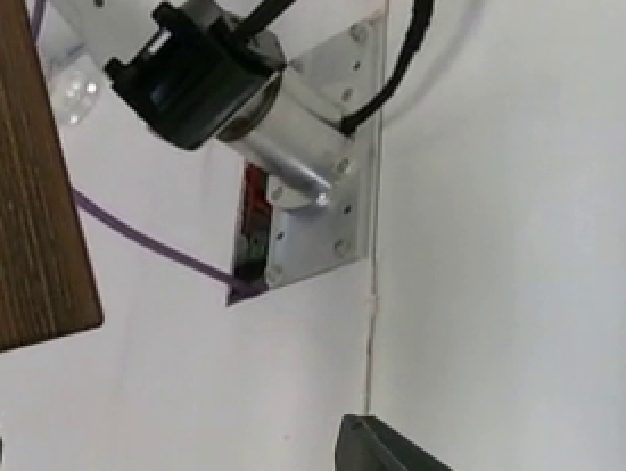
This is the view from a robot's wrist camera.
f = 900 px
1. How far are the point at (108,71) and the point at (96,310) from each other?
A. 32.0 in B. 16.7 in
B.
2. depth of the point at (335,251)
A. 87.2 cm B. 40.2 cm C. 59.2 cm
C.
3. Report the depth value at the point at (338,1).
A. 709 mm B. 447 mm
A.
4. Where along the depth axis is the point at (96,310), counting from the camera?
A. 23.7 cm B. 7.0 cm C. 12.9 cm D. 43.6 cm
C.
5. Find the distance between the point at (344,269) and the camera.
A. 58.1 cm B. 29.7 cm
A.
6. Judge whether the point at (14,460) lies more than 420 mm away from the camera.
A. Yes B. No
A.
